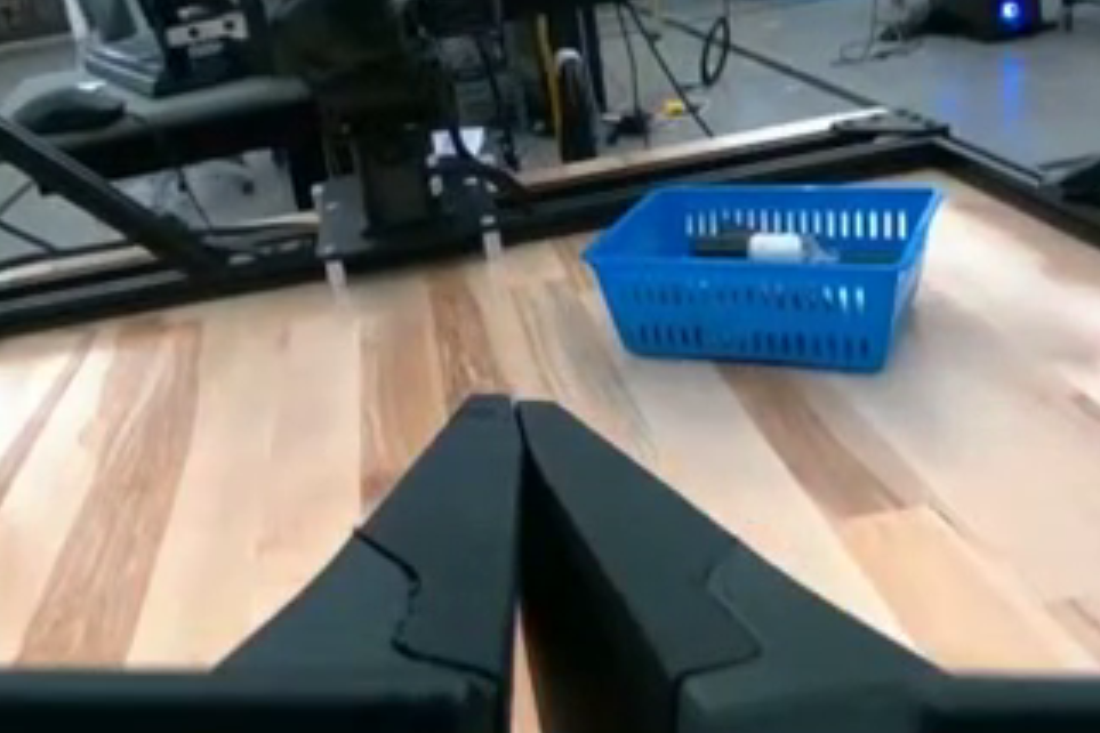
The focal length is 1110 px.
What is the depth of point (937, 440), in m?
0.45
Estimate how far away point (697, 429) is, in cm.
48.6
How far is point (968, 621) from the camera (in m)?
0.35
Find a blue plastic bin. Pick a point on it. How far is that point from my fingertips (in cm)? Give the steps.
Where the fingertips would meet: at (521, 441), depth ~ 10.9 cm
Blue plastic bin: at (700, 306), depth ~ 52.7 cm
Ahead = object depth - fingertip depth = 52.7 - 10.9 = 41.8 cm
Right of the fingertips ~ 12.6 cm
Down from the fingertips ~ 0.7 cm
Total distance = sqrt(ahead**2 + right**2 + down**2) = sqrt(41.8**2 + 12.6**2 + 0.7**2) = 43.7 cm
